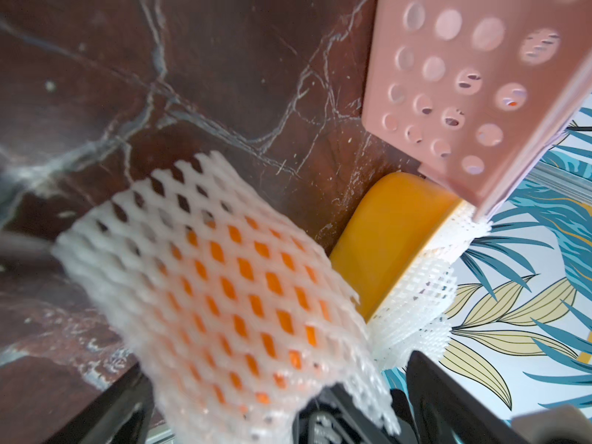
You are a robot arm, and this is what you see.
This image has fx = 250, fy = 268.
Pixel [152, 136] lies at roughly 8.2 cm from the camera.
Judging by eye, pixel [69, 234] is 7.9 cm from the camera.
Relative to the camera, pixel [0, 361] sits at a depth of 8.7 cm.
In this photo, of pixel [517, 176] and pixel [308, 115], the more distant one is pixel [308, 115].
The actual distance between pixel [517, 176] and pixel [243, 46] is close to 10.9 cm.
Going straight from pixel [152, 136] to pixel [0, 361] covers 9.8 cm.
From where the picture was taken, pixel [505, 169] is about 9.6 cm away.
